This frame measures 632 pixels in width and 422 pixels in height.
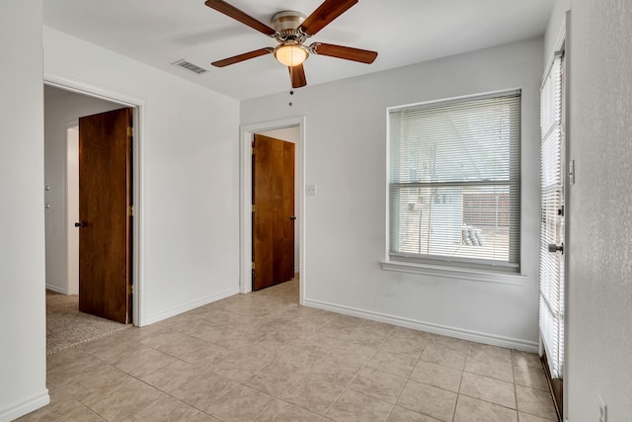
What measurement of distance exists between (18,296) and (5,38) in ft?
4.78

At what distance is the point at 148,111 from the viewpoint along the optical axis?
10.5 feet

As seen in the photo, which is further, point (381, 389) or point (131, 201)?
point (131, 201)

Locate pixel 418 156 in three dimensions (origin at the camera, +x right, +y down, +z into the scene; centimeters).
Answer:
(99, -53, 312)

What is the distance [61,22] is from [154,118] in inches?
39.3

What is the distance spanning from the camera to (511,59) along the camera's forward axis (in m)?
2.65

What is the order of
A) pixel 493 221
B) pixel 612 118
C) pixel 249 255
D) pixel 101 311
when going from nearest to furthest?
1. pixel 612 118
2. pixel 493 221
3. pixel 101 311
4. pixel 249 255

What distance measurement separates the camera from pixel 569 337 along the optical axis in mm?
1595

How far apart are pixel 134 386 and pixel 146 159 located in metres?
2.03

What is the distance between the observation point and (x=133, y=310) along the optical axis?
10.5 ft

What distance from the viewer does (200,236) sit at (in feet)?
12.4

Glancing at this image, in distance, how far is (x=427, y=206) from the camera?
10.2 feet

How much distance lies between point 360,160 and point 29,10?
2.68 meters

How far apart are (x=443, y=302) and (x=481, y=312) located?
1.02ft

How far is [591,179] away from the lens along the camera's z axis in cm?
127

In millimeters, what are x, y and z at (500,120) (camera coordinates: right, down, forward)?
(1568, -773, 2748)

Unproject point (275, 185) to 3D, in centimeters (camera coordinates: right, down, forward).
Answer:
(-59, -37, 466)

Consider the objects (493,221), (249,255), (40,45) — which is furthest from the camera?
(249,255)

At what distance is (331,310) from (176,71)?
301cm

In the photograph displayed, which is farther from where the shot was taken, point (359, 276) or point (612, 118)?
point (359, 276)

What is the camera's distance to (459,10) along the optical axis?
2.23m

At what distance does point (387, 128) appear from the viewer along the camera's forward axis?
322cm
